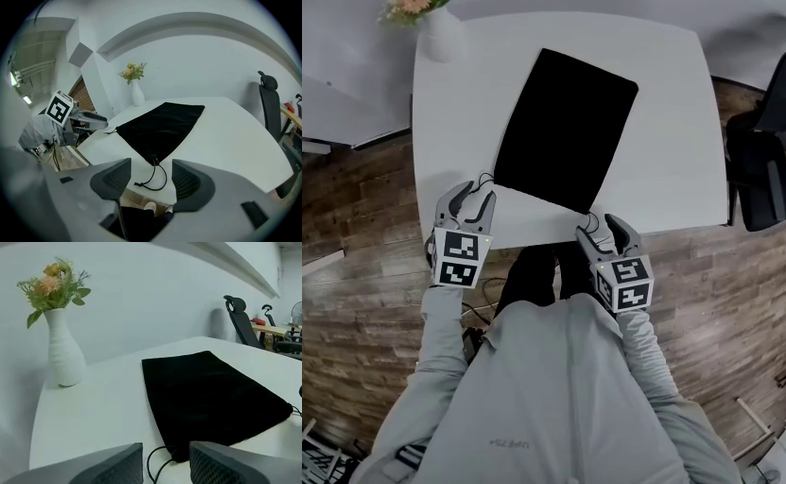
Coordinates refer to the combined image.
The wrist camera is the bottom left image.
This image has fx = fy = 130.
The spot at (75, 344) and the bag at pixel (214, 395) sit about 36.9 cm from each other.
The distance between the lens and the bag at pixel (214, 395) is 23.4 cm.
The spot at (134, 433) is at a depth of 18.5 cm.
